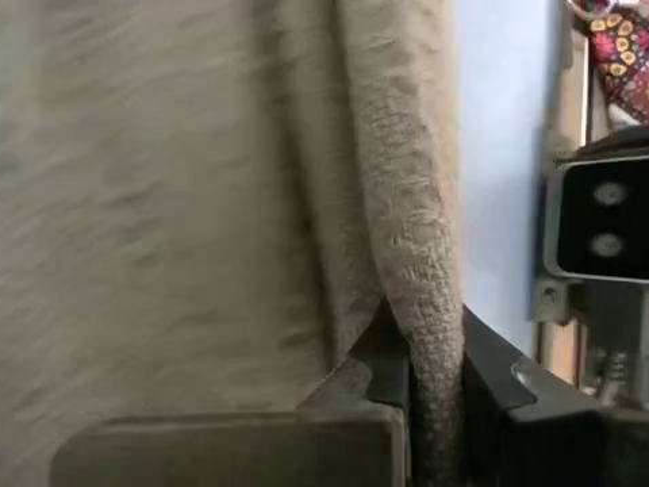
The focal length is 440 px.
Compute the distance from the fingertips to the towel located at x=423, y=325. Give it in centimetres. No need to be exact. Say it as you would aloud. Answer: Three centimetres.
